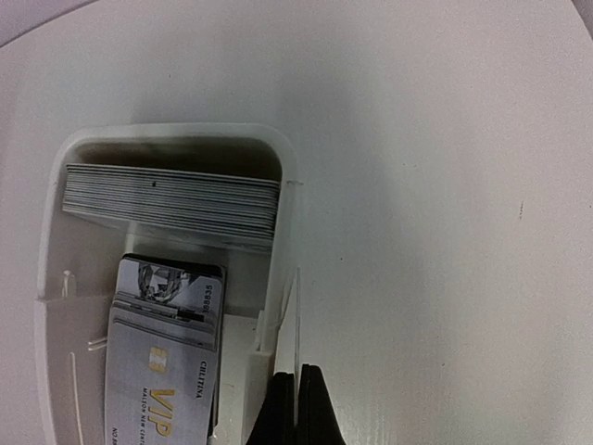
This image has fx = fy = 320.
> What depth would a depth sensor at the camera report for the point at x=258, y=95? Measure in mm. Roughly is fine.
Looks like 165 mm.
> Does the camera see the point at x=536, y=43 from a shorter distance than the point at x=532, y=374?
No.
> Which is more close to camera, the thin pale card @ x=296, y=320 or the point at x=280, y=155?
Closer: the point at x=280, y=155
> So how far away from us is the point at x=481, y=266 in this picture? Measure in mm. Roughly is fine.
146 mm.
